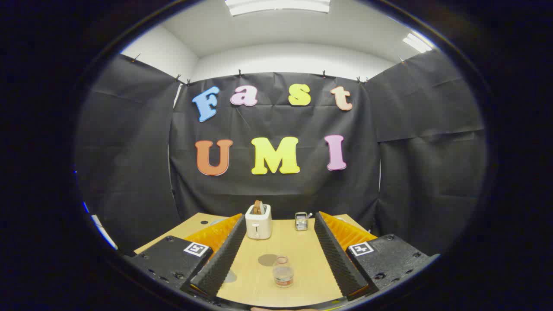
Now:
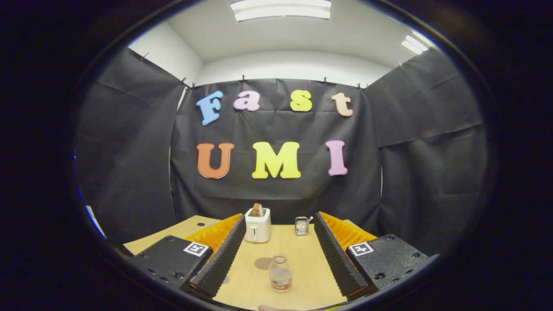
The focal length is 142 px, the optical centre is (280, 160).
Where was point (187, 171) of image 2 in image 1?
[186, 169]
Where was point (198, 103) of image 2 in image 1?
[194, 99]
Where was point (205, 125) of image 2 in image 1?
[202, 121]
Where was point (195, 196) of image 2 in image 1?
[197, 194]
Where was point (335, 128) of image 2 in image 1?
[334, 122]
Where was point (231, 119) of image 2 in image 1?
[228, 114]
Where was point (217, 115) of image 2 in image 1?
[214, 111]
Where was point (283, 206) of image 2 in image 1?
[283, 201]
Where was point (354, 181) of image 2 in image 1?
[352, 175]
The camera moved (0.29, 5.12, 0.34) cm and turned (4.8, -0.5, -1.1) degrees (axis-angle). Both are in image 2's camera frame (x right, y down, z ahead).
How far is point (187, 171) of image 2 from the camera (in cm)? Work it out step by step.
Match in image 1: (186, 169)
Lens distortion: too large to triangulate
Depth by eye ~ 97.6 cm
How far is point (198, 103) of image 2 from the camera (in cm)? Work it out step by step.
Match in image 1: (194, 99)
Lens distortion: too large to triangulate
Depth by eye ~ 110.3 cm
